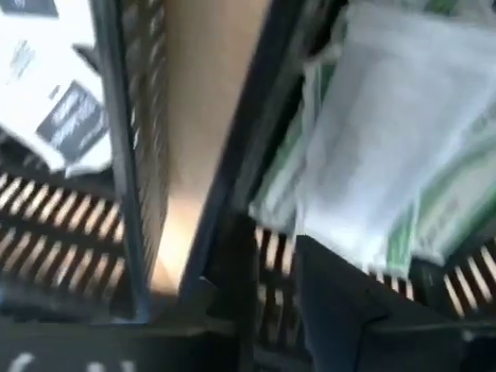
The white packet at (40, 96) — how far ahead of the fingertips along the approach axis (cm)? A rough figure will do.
3

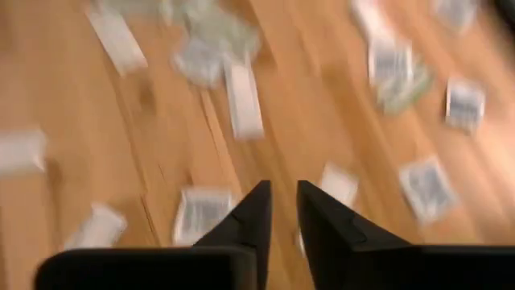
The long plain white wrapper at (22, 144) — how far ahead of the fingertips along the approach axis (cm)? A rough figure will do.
15

